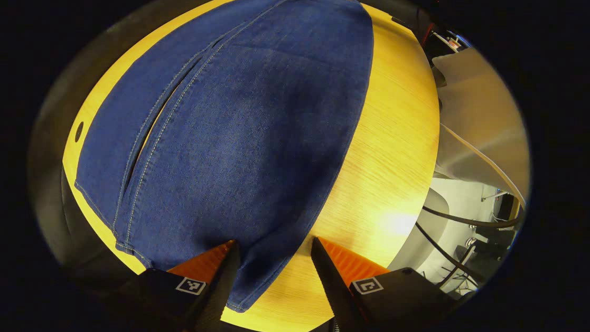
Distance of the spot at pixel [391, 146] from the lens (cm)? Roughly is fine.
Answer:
16 cm, roughly.
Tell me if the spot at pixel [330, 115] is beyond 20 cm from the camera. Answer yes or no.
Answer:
no
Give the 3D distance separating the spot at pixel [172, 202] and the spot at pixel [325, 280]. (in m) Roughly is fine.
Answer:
I'd say 0.15 m.
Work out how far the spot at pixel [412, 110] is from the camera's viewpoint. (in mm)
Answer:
Estimated at 167 mm.
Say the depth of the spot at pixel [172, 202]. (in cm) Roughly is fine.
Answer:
Estimated at 12 cm.
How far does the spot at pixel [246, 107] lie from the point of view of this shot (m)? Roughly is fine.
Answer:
The depth is 0.14 m.
